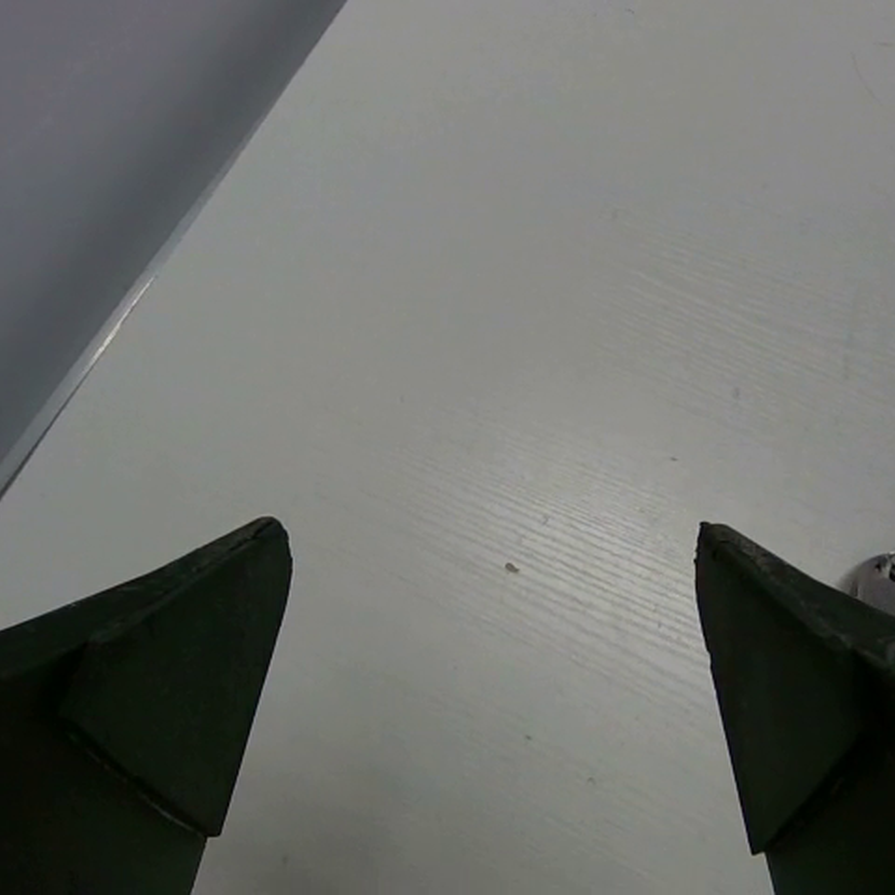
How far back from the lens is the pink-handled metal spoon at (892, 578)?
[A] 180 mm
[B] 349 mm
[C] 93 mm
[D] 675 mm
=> [B] 349 mm
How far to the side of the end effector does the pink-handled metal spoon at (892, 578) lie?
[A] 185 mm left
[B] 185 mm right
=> [B] 185 mm right
